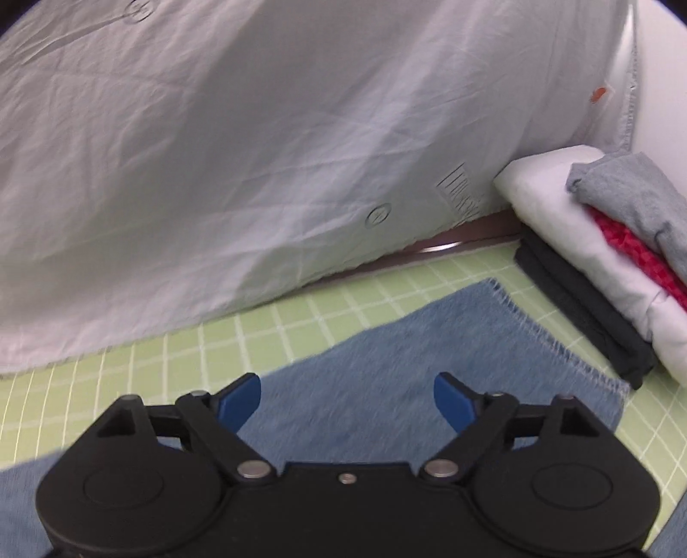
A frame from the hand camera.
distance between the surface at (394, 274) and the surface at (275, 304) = 11.8 cm.
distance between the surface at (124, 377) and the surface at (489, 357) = 30.1 cm.
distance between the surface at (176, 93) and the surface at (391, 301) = 27.8 cm.
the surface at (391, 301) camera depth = 28.3 cm.
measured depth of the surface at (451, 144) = 30.9 cm.
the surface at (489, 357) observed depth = 23.0 cm.
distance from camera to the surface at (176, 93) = 21.2 cm.
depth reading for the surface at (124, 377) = 21.7 cm.
